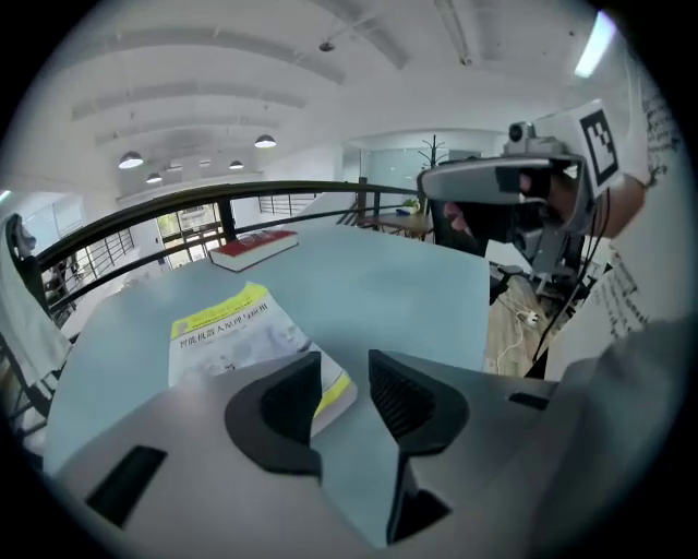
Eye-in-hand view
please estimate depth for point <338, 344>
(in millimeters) It's about 224 millimeters away.
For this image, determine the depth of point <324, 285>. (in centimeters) Roughly 36.2 centimeters.
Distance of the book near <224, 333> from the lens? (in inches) Somewhere near 8.0 inches.
